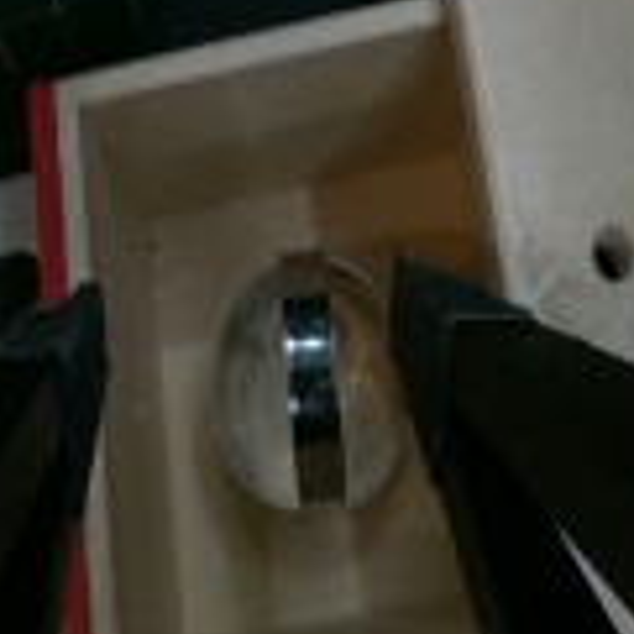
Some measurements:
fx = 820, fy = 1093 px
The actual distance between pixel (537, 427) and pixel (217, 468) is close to 8 inches.
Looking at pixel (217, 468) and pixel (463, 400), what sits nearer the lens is pixel (463, 400).
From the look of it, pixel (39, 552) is 4 inches from the camera.
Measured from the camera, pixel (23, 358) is 4 inches away.
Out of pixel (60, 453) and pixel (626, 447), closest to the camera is pixel (626, 447).
